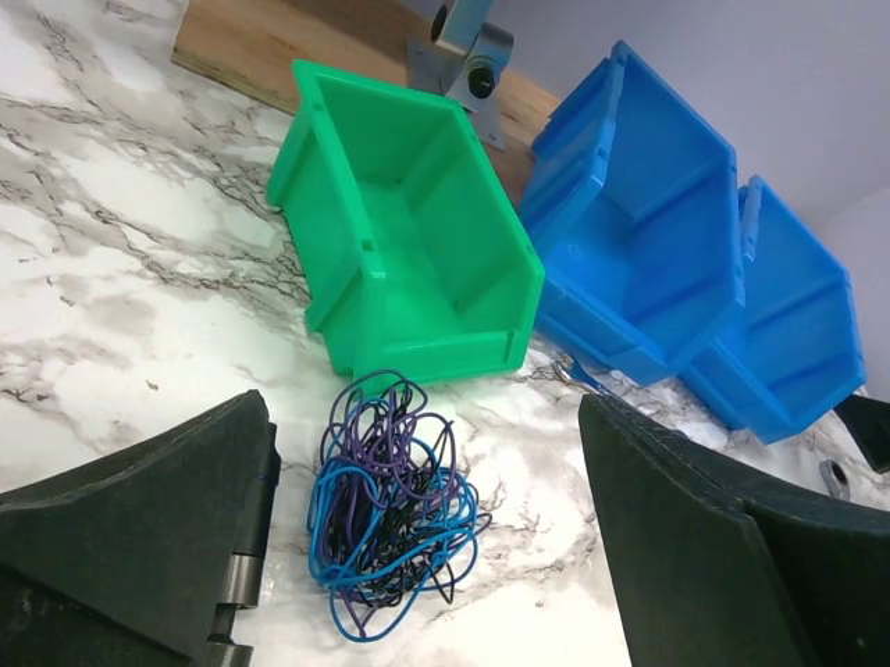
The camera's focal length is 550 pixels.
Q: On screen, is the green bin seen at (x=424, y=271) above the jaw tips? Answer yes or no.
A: Yes.
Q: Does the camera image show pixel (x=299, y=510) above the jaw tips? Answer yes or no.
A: No.
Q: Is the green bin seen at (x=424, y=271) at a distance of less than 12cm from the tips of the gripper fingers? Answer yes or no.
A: No.
